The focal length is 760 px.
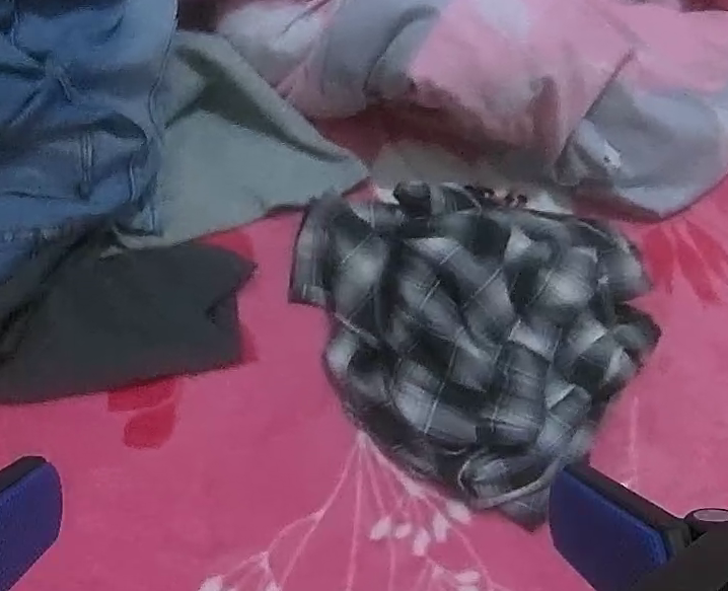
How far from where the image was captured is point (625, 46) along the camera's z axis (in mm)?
634

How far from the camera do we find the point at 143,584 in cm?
41.2

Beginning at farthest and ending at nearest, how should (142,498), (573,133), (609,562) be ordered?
1. (573,133)
2. (142,498)
3. (609,562)

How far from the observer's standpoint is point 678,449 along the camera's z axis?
1.743 ft

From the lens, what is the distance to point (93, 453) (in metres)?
0.457

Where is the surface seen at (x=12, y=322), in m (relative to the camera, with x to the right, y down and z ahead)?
(-0.236, 0.019, 0.471)

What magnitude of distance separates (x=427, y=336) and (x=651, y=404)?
207 mm

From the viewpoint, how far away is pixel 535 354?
48.9 centimetres

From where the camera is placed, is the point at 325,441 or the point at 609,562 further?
the point at 325,441

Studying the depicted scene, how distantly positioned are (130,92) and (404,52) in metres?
0.211

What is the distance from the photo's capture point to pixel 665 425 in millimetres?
543

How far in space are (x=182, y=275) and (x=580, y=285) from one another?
0.931 feet

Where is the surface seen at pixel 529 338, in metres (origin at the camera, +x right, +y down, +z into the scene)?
(0.109, 0.028, 0.489)

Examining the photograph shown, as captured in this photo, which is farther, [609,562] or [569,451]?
[569,451]

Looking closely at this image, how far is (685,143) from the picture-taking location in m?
0.673

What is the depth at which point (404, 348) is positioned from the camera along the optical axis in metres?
0.489

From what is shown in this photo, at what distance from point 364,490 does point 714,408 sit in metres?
0.294

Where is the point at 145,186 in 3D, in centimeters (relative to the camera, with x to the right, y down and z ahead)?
(-16.3, -8.2, 54.4)

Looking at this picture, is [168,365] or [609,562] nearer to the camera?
[609,562]

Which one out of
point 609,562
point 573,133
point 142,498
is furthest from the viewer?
point 573,133

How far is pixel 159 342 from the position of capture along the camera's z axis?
20.09 inches

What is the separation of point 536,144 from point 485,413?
10.36 inches

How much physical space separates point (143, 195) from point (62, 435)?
7.94 inches
